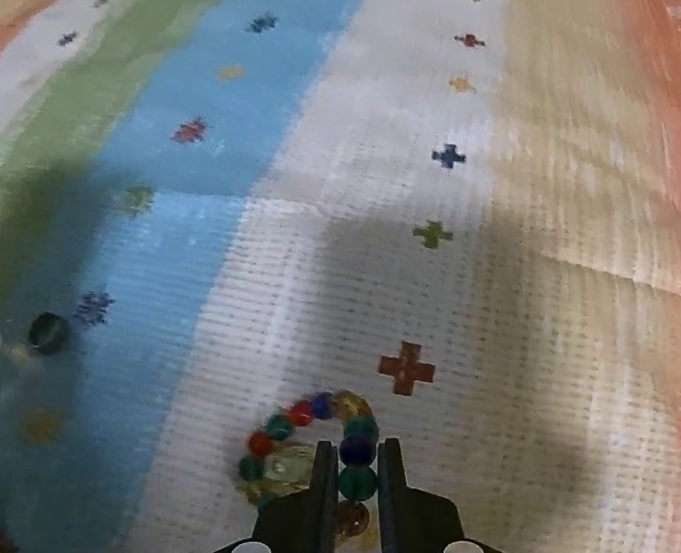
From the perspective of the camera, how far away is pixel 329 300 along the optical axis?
19.5 cm

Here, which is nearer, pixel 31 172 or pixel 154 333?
pixel 154 333

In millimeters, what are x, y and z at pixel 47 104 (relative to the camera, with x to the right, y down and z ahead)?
(-209, -129, 303)

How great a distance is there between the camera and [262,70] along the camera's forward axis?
0.948ft

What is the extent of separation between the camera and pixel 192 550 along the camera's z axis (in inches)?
5.88

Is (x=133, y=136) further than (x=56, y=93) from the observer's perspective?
No

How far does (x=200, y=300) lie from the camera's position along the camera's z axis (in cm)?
20.2

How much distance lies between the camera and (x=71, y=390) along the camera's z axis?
0.186 meters

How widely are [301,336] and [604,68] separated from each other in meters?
0.258

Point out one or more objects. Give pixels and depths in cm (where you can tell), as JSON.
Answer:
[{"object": "multicoloured glass-bead bracelet", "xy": [357, 459]}, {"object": "striped woven cloth", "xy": [572, 212], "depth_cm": 20.9}]

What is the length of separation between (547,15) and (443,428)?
30.8 centimetres

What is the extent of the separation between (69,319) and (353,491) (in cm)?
15.7

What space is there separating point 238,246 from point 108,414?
3.51 inches

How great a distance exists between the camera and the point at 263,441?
0.168 meters

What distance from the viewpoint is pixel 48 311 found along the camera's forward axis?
0.683ft

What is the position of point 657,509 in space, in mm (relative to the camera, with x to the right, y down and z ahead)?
(113, 80, 139)

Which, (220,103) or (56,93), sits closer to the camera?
(220,103)

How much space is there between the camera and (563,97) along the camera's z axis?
25.7cm
